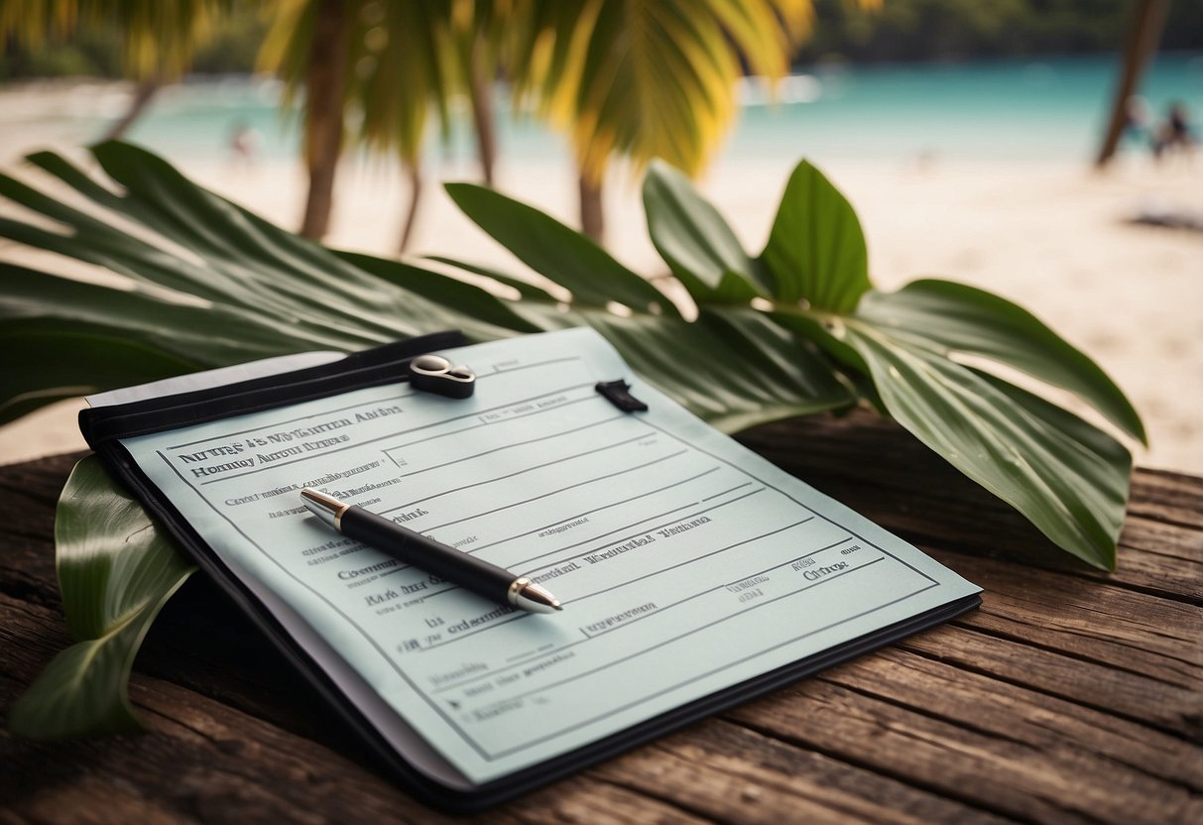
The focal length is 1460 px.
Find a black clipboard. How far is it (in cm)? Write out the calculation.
Position in the image: (320, 656)
Edge pixels: (79, 422), (687, 723)
Span in pixels = sqrt((687 - 79)**2 + (723 - 422)**2) = 678 px
Actual span ~ 27.1 cm
Depth = focal length * actual span / span in pixels = 1460 * 27.1 / 678 = 58.4 cm
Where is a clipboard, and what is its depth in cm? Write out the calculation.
Position in the image: (554, 546)
Edge pixels: (85, 438), (970, 606)
Span in pixels = sqrt((970 - 85)**2 + (606 - 438)**2) = 901 px
Actual span ~ 39.1 cm
Depth = focal length * actual span / span in pixels = 1460 * 39.1 / 901 = 63.4 cm
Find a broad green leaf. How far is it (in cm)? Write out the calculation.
Position in the image: (999, 340)
Edge pixels: (869, 293), (1142, 427)
Span in pixels = sqrt((1142 - 869)**2 + (427 - 293)**2) = 304 px
Actual span ~ 17.8 cm
Depth = focal length * actual span / span in pixels = 1460 * 17.8 / 304 = 85.5 cm
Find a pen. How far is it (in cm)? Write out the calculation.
Position in the image: (430, 554)
Edge pixels: (300, 497), (560, 608)
Span in pixels = sqrt((560 - 300)**2 + (608 - 497)**2) = 283 px
Actual span ~ 11.6 cm
Depth = focal length * actual span / span in pixels = 1460 * 11.6 / 283 = 59.8 cm
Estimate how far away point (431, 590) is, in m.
0.594
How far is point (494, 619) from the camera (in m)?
0.583
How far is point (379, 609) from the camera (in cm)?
57.8
